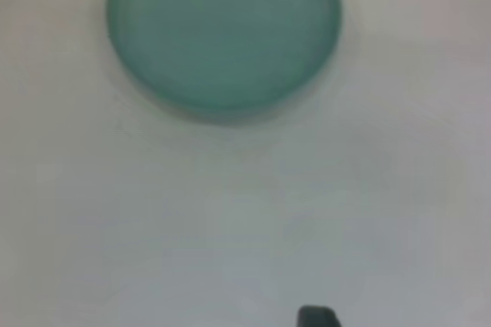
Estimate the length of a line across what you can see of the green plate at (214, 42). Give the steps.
Real span ≈ 19.1 cm
Edge pixels: (112, 43), (335, 43)
Span in pixels = 335 - 112 = 223 px
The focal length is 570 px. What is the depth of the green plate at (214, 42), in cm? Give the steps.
Distance = focal length × real span / span in pixels = 570 × 19.1 / 223 = 48.8 cm
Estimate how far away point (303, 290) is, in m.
0.439
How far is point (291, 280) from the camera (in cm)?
44.2
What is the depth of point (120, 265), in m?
0.448
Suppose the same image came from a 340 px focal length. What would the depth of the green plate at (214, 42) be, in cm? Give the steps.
Distance = focal length × real span / span in pixels = 340 × 19.1 / 223 = 29.1 cm
